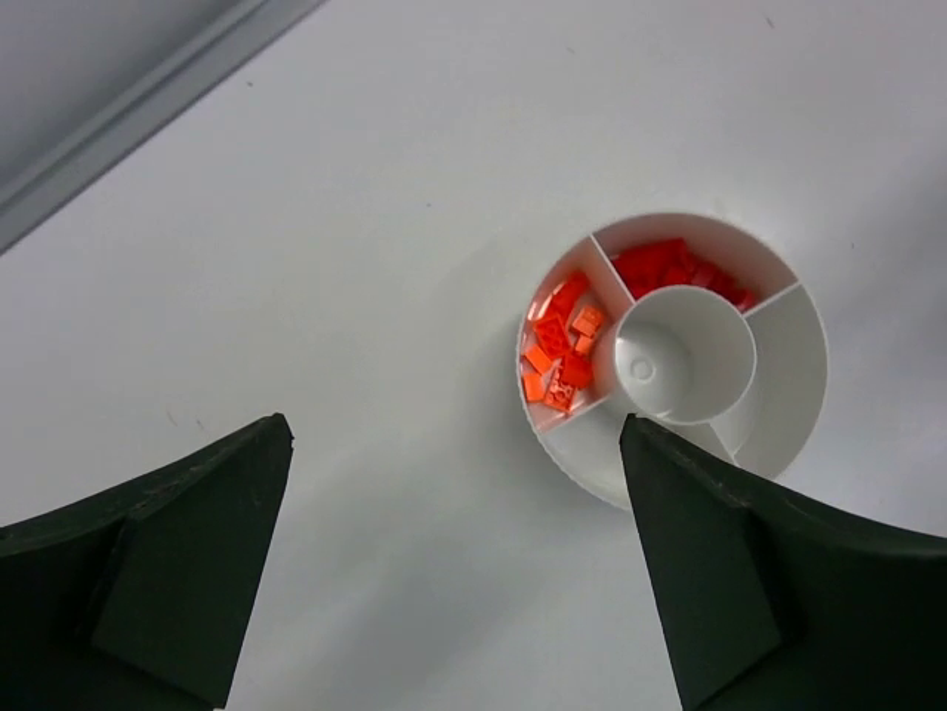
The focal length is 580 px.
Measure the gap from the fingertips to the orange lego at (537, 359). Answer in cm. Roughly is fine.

about 19 cm

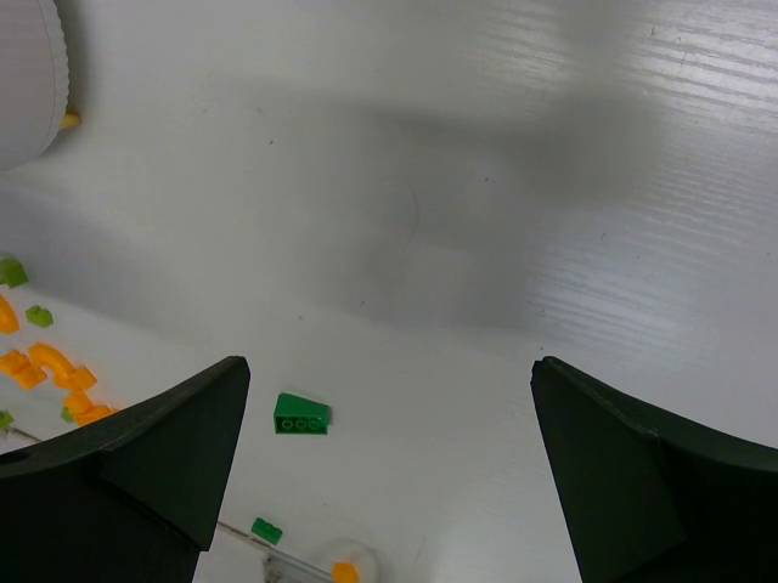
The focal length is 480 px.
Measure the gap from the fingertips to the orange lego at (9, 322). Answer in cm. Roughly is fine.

about 36 cm

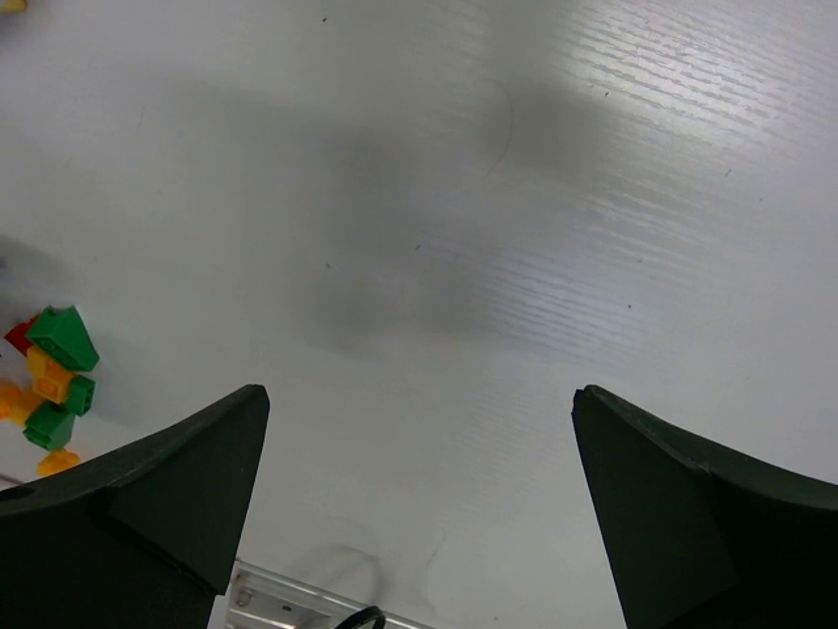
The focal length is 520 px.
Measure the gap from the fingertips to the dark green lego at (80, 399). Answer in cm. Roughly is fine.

about 23 cm

